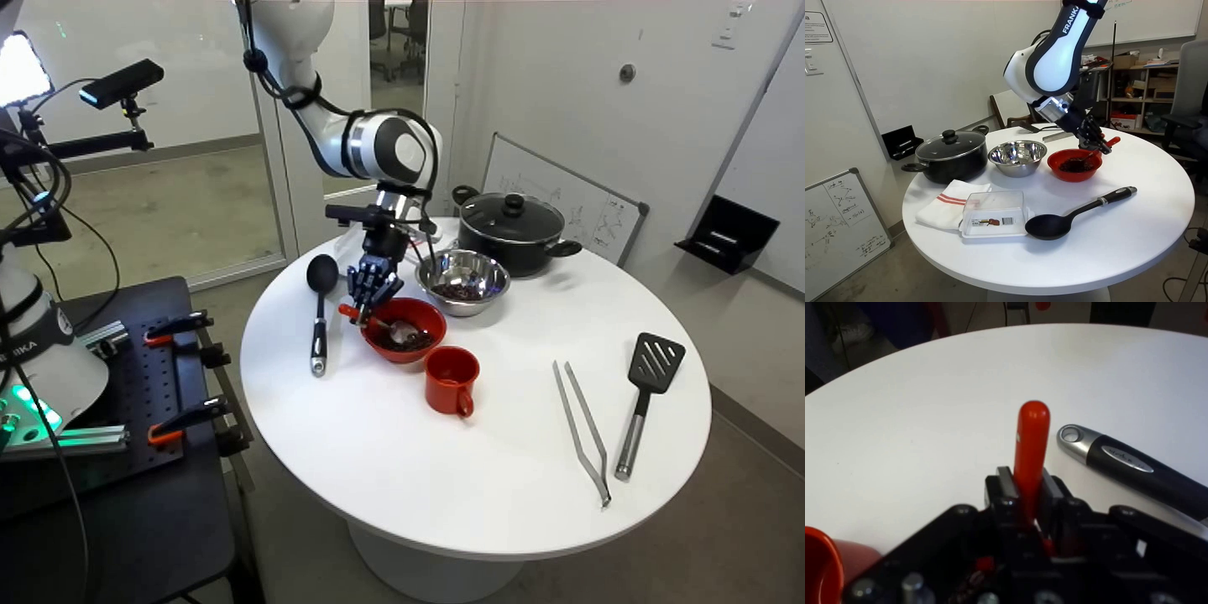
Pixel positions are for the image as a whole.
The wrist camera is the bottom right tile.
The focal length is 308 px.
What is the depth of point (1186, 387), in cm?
26.2
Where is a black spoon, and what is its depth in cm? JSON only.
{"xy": [1148, 477], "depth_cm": 22.5}
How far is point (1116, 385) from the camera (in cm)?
28.1
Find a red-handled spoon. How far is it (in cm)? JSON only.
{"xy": [1032, 431], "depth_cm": 13.8}
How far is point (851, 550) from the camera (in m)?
0.24
